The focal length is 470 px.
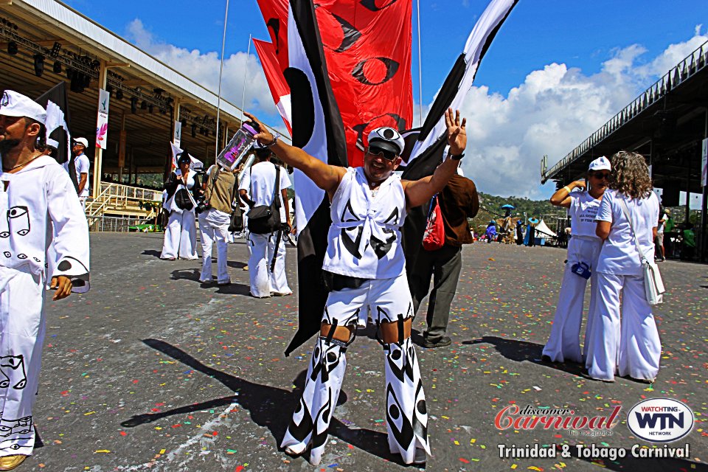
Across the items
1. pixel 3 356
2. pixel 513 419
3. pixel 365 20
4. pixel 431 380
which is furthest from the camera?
pixel 365 20

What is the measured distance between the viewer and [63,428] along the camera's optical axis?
2.98m

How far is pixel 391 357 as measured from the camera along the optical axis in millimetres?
2795

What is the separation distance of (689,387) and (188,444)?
4.12 meters

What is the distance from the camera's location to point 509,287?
916cm

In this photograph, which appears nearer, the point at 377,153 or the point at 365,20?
the point at 377,153

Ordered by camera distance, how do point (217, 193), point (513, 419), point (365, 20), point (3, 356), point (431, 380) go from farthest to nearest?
point (217, 193), point (365, 20), point (431, 380), point (513, 419), point (3, 356)

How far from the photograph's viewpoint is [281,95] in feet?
25.7

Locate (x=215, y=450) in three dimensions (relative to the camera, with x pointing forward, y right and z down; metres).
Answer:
(2.77, -0.82, 1.28)

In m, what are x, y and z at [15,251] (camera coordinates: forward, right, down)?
(2.58, -1.87, 0.09)

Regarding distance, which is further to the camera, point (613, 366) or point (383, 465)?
point (613, 366)

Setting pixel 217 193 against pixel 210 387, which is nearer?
pixel 210 387

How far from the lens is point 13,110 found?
8.66 feet

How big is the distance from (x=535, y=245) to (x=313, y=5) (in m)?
28.3

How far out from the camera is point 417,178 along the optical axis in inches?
126

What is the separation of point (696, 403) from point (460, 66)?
3.24 metres

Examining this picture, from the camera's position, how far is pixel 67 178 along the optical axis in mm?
2785

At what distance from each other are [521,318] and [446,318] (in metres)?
2.02

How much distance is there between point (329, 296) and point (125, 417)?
1.66 metres

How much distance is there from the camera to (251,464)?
2.63 meters

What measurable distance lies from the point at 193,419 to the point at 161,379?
824mm

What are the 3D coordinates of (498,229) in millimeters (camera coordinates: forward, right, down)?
(32969, 10179, -443)

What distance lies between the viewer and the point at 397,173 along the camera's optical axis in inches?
124
